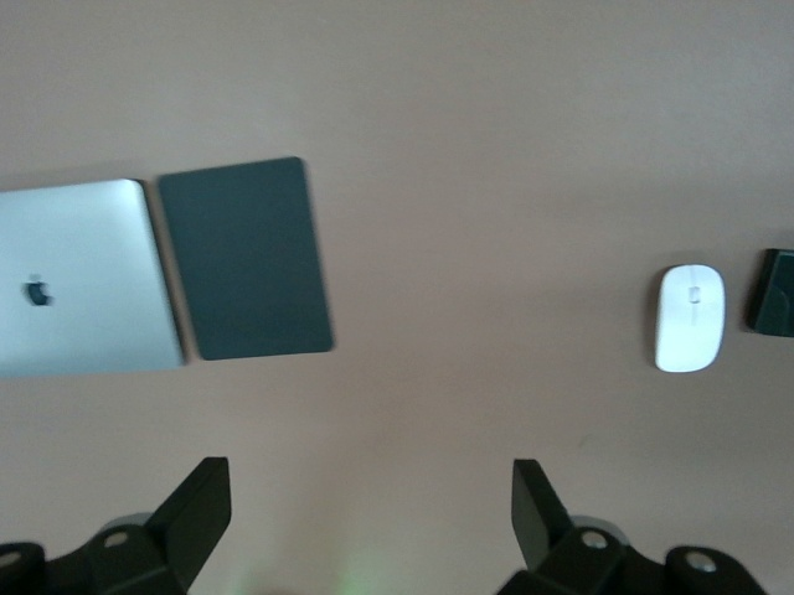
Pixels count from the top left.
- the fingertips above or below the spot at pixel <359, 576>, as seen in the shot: above
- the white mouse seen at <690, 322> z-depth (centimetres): 46
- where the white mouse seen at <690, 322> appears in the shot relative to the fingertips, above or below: above
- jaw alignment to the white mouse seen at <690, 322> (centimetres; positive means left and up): [-29, +2]
